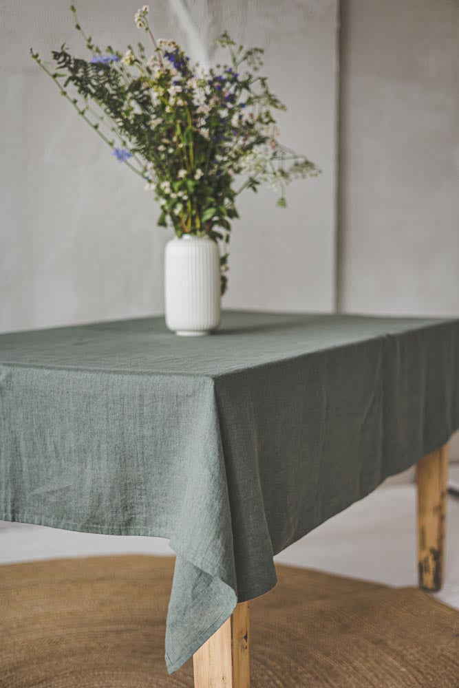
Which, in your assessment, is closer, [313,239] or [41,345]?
[41,345]

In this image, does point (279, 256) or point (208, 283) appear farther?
point (279, 256)

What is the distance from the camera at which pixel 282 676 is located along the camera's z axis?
1580 mm

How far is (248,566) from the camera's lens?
42.5 inches

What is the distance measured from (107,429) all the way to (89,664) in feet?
2.59

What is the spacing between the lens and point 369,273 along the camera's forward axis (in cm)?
362

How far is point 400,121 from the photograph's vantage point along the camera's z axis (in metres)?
3.60

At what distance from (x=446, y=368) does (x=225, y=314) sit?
777mm

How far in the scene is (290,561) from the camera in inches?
100

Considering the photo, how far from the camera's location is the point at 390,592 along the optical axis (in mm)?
2121

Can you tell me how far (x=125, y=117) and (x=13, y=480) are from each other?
0.90 m

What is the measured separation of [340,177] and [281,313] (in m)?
1.40

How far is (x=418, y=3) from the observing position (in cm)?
354

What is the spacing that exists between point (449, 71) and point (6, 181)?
7.58ft

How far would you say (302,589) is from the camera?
2182 mm

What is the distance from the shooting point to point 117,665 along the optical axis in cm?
161

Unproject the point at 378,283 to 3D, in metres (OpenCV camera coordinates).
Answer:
(0.76, -0.31, 3.64)

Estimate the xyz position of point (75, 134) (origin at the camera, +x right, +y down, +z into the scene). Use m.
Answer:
(-0.63, -0.86, 2.92)

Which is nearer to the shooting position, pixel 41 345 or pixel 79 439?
pixel 79 439

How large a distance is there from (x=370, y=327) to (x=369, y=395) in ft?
1.20

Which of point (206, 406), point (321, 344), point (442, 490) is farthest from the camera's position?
point (442, 490)

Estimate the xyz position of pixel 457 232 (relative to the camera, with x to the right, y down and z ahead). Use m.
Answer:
(1.21, -0.59, 3.77)

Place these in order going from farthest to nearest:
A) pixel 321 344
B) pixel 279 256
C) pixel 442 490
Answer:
pixel 279 256, pixel 442 490, pixel 321 344
